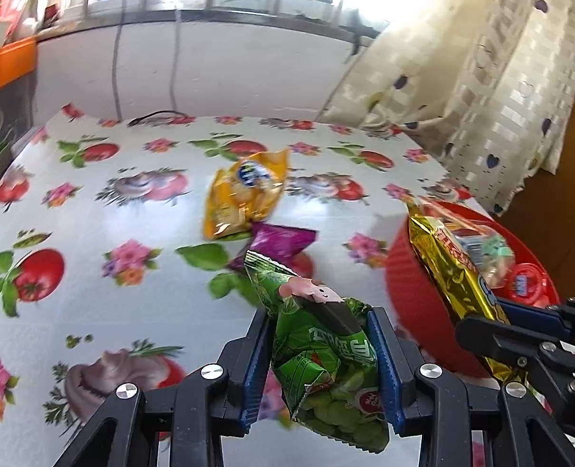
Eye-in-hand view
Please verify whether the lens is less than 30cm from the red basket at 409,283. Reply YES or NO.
YES
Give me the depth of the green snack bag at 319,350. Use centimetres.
9.1cm
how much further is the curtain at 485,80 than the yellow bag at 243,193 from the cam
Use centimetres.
17.8cm
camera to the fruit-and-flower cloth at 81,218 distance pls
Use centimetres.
26.9cm
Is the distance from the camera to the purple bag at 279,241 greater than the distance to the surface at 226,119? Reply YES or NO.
NO
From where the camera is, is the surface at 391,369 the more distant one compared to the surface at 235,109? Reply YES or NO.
NO
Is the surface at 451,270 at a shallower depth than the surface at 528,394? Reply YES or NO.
NO
